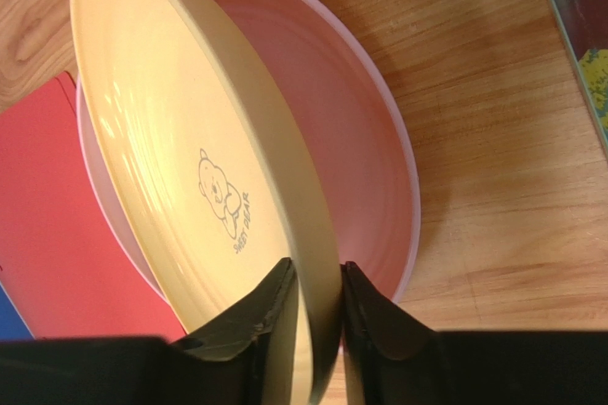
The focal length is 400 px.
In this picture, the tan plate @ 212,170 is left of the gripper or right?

Left, judging by the image.

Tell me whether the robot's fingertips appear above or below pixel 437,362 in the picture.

In the picture, the robot's fingertips are above pixel 437,362.

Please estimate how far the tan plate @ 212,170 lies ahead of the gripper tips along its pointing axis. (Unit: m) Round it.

Roughly 0.05 m.

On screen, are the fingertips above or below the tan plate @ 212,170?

The fingertips appear below the tan plate @ 212,170 in the image.

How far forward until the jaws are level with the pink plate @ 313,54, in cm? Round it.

8 cm forward.

